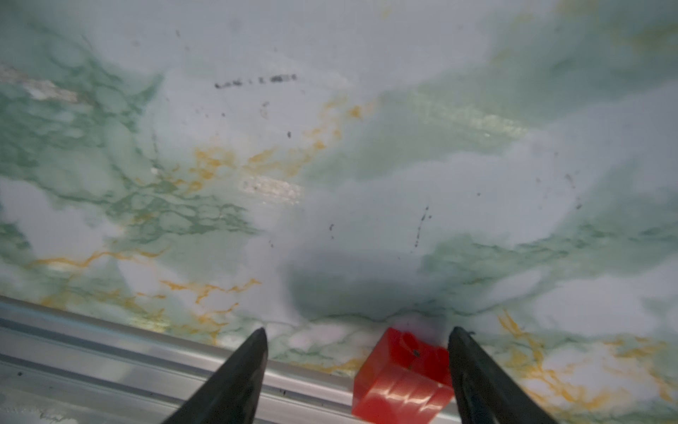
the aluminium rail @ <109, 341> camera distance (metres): 0.13
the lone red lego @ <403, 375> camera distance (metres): 0.10
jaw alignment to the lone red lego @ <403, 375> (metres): right: 0.02; down: 0.01
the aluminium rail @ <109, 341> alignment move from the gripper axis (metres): left: 0.13; down: 0.03
